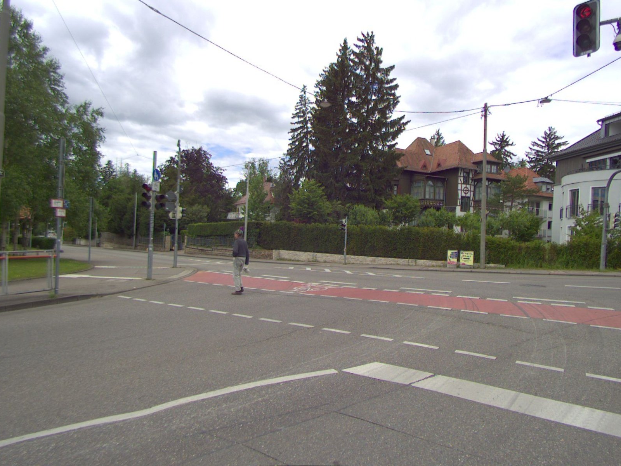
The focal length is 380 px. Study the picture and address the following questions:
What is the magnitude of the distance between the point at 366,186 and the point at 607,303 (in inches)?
1304

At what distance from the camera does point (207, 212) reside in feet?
199

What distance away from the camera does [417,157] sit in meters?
56.6

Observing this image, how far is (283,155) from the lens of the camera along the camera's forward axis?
6075 cm

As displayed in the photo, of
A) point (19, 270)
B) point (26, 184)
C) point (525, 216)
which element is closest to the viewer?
point (19, 270)

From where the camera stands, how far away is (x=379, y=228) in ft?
93.9

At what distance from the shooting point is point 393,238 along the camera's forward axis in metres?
28.0

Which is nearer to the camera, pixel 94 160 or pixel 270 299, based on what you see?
pixel 270 299

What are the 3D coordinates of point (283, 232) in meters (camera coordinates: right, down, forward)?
(-2.33, -0.06, 33.23)

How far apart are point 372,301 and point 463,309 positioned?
189cm

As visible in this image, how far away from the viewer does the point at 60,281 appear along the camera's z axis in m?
11.2

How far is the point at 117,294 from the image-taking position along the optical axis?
9646 mm

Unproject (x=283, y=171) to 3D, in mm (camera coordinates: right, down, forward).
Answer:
(-4810, -10479, 68052)

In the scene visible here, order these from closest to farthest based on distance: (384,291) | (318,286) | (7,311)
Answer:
(7,311), (384,291), (318,286)

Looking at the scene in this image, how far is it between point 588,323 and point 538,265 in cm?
1928

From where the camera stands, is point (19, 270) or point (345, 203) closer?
point (19, 270)

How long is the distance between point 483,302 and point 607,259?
2039cm

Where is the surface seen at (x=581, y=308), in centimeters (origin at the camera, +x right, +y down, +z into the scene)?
(578, 154, 818)

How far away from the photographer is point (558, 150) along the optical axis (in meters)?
38.2

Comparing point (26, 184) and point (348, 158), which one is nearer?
point (26, 184)

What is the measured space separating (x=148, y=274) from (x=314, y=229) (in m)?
19.3

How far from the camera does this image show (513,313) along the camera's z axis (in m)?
7.46

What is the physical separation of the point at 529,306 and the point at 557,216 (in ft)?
108
